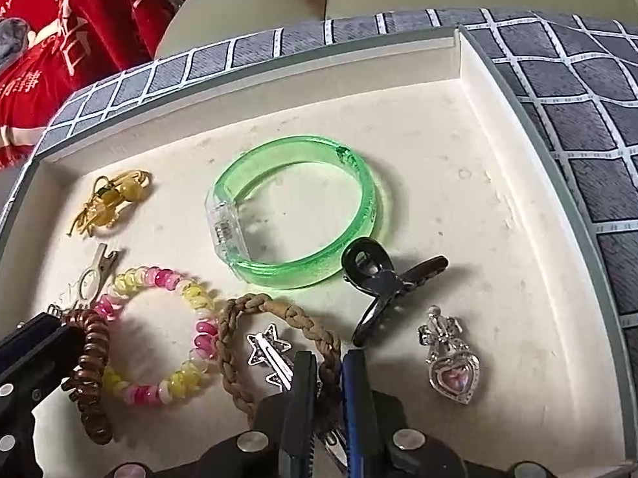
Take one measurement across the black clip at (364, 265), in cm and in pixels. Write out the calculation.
True span ≈ 2.4 cm
Opposite edges: (347, 246), (396, 298)
Span in the image = sqrt((396 - 347)^2 + (298 - 246)^2) = 71 px
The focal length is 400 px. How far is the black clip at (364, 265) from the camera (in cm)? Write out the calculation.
Depth = focal length * true span / span in the image = 400 * 2.4 / 71 = 13.5 cm
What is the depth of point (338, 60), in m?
0.191
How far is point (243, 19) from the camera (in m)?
0.450
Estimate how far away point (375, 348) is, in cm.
14.0
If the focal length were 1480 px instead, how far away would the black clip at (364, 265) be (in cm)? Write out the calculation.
Depth = focal length * true span / span in the image = 1480 * 2.4 / 71 = 50.0 cm
